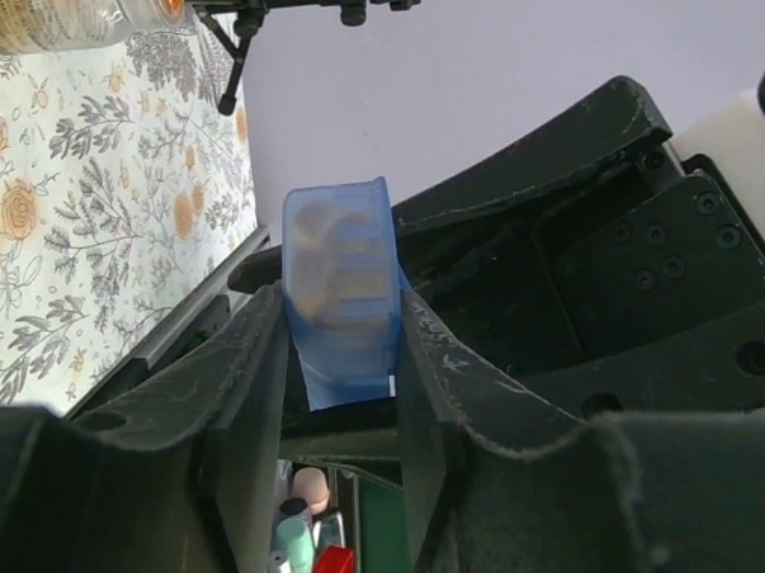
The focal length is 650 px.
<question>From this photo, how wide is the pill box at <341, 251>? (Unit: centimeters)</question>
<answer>About 2.3 centimeters</answer>
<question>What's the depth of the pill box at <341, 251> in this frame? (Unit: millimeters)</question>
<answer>About 134 millimeters</answer>
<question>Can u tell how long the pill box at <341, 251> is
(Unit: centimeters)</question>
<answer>About 5.0 centimeters</answer>
